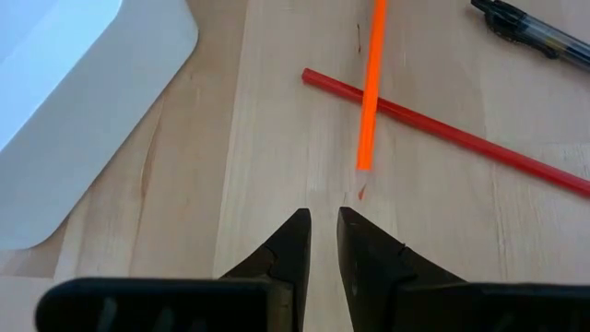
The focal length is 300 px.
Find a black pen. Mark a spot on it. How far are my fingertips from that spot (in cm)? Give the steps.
Where the fingertips would meet: pixel (325, 221), depth ≈ 11.0 cm
Black pen: pixel (514, 26), depth ≈ 16.3 cm
Ahead = object depth − fingertip depth = 16.3 − 11.0 = 5.3 cm
Right of the fingertips ≈ 11.0 cm
Down from the fingertips ≈ -9.8 cm
Total distance = √(ahead² + right² + down²) = √(5.3² + 11.0² + (-9.8)²) = 15.7 cm
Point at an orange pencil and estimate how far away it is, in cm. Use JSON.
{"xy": [375, 47], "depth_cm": 16.8}
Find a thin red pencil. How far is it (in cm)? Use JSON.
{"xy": [533, 167], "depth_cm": 14.6}
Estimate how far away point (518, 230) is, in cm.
14.1
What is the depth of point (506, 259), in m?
0.139
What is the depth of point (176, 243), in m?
0.163
